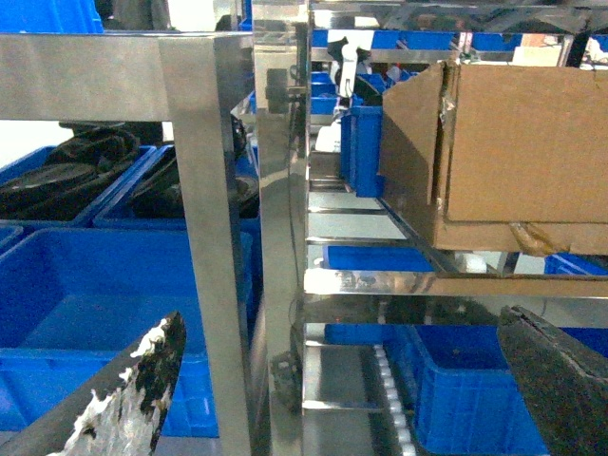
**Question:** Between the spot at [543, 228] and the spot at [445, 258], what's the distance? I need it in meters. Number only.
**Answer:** 0.107

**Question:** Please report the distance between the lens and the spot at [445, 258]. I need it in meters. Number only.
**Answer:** 0.432

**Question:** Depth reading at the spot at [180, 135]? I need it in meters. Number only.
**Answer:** 0.284

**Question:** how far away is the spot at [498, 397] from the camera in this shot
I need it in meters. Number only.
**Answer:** 0.610

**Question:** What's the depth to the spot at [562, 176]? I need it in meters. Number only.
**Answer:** 0.393

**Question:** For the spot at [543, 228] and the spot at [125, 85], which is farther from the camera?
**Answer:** spot at [543, 228]

